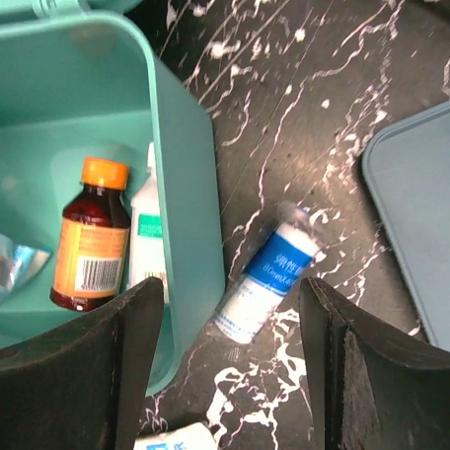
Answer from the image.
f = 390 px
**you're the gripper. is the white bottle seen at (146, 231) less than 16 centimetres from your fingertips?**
yes

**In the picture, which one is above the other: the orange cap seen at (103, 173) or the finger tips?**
the orange cap seen at (103, 173)

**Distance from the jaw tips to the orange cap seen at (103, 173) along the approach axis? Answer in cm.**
10.9 centimetres

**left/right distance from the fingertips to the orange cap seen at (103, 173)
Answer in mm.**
84 millimetres left

